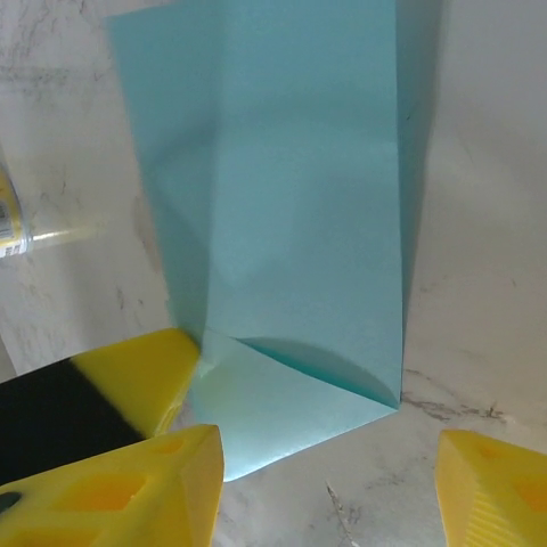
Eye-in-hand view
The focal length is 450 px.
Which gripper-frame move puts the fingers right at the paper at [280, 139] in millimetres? 14mm left; 55mm up; 53mm forward
